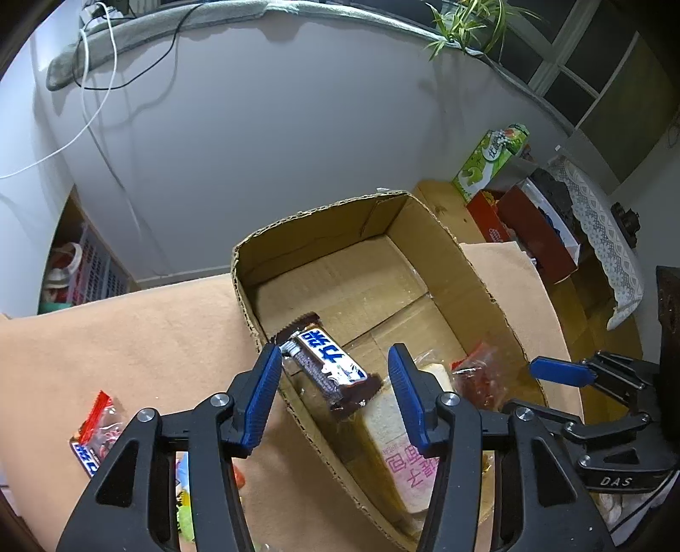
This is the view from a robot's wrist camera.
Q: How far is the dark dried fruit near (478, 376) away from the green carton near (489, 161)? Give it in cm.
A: 71.2
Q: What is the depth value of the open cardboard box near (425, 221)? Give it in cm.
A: 21.7
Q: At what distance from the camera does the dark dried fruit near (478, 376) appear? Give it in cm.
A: 17.6
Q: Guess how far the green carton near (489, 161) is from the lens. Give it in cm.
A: 61.8
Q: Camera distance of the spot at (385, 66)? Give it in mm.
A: 381
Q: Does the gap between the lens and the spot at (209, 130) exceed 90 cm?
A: no
